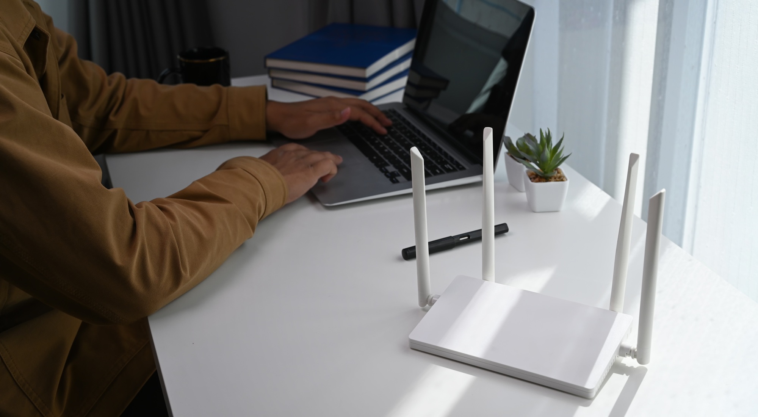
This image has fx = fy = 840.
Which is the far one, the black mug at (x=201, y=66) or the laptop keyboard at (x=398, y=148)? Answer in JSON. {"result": "black mug"}
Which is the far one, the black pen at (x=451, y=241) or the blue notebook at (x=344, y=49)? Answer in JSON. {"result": "blue notebook"}
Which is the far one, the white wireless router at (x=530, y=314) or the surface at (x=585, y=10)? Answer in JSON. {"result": "surface at (x=585, y=10)"}
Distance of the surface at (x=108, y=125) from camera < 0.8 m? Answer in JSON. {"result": false}
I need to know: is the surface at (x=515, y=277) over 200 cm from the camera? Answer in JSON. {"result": false}
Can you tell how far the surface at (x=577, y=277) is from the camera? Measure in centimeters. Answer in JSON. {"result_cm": 81.2}
